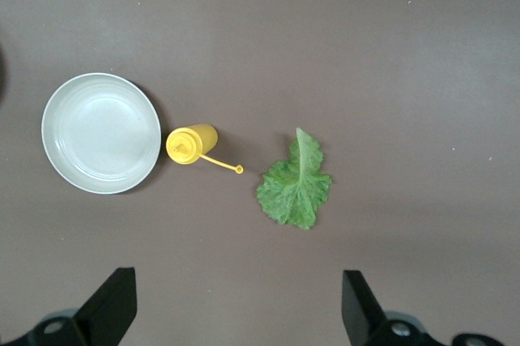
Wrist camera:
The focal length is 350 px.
Horizontally speaking, is the lettuce leaf at (294, 184) right of the tool tip? Yes or no? Yes
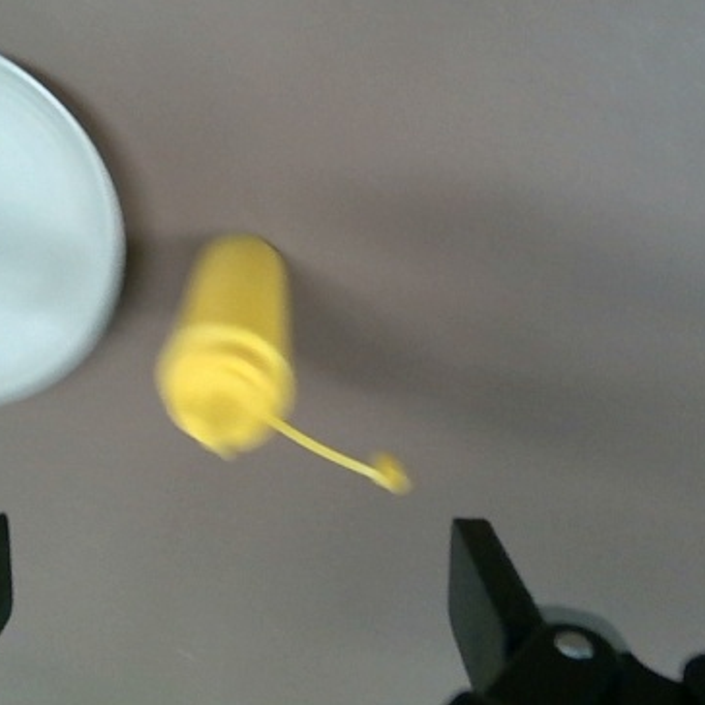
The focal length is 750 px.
Horizontally speaking, is the yellow squeeze bottle at (227, 339) right of the tool tip? Yes or no? No
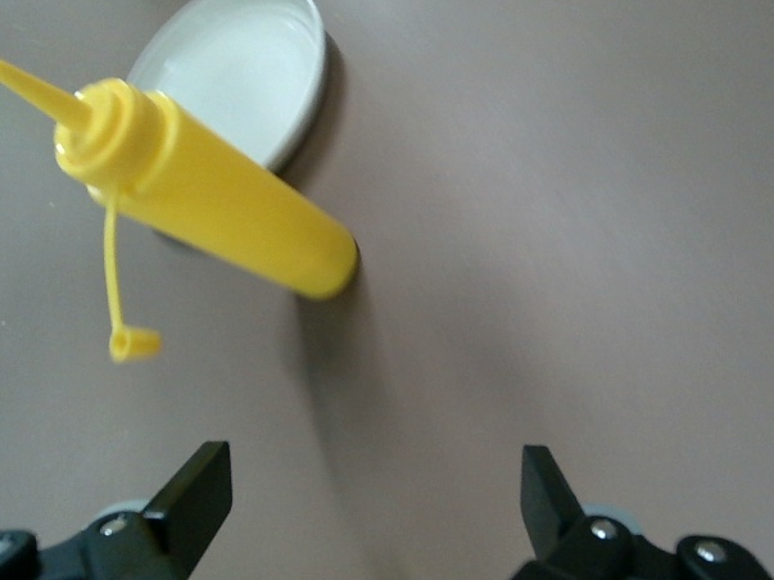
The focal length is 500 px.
Horizontally speaking, is the off-white plate at (238, 67) right of the tool tip? Yes or no? No
